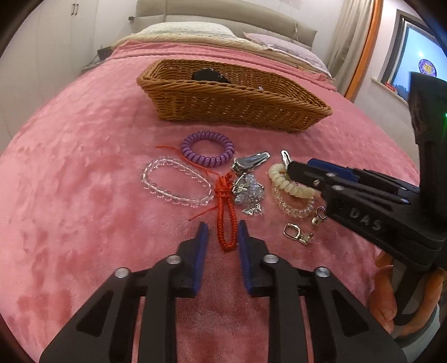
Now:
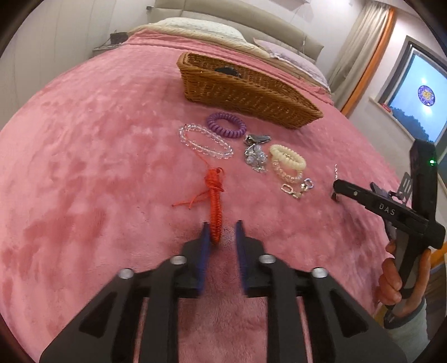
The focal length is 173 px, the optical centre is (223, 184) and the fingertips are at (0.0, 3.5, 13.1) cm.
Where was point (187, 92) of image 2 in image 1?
[158, 110]
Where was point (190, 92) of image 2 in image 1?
[161, 111]
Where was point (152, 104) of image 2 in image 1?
[116, 135]
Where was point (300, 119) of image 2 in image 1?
[304, 120]
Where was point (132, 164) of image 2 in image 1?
[88, 233]
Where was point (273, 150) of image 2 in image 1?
[272, 174]
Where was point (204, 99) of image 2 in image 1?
[179, 116]
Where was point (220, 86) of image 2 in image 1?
[193, 97]
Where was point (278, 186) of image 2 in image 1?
[280, 230]
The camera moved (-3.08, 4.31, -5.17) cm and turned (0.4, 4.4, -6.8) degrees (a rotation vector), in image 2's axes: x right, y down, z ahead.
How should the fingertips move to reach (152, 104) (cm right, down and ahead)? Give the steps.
Same point in image 1: (116, 135)
Lens distortion: too large to triangulate
Estimated depth ≈ 21.4 cm
Right of the camera ≈ -10.3 cm
Down from the camera ≈ -11.6 cm
Offset = (right, down, depth) - fingertips = (-10.3, -11.6, 21.4) - (0.0, 3.5, 13.1) = (-10.3, -15.1, 8.3) cm
Between the fingers? no
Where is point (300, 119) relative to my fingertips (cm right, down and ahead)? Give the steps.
Same point in image 1: (304, 120)
Lens distortion: too large to triangulate
Estimated depth ≈ 29.0 cm
Right of the camera ≈ 14.8 cm
Down from the camera ≈ -12.6 cm
Offset = (right, down, depth) - fingertips = (14.8, -12.6, 29.0) - (0.0, 3.5, 13.1) = (14.8, -16.1, 15.9) cm
Between the fingers? no
